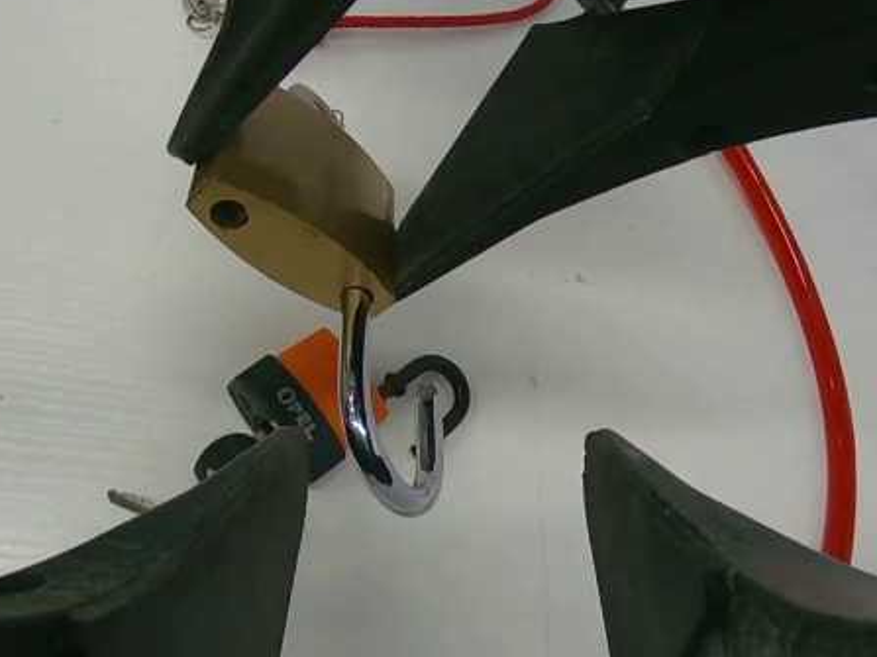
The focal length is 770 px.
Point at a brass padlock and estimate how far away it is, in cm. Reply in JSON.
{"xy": [293, 197], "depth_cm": 15.1}
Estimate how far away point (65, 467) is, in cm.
25.0
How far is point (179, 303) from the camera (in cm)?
28.3
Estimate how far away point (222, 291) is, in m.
0.29
